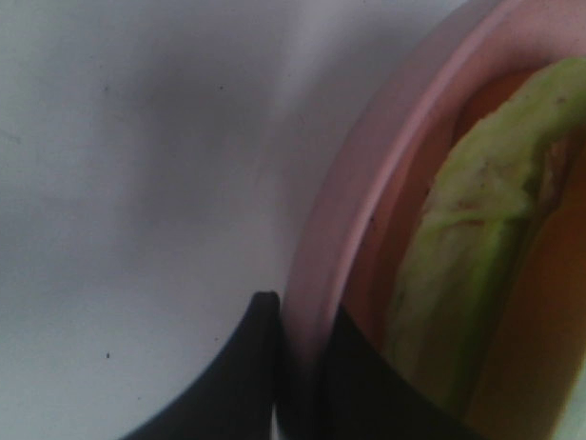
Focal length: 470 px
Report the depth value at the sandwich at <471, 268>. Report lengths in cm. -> around 10.8 cm
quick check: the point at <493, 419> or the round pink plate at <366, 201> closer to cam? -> the round pink plate at <366, 201>
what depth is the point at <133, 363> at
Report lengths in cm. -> around 18.2 cm
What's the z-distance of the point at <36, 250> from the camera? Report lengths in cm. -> around 15.8 cm
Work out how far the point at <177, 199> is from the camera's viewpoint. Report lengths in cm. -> around 17.8 cm
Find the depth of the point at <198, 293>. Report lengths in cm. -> around 19.0 cm
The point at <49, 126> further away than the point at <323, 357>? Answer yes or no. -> yes
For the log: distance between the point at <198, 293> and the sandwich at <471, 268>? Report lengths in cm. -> around 11.5 cm
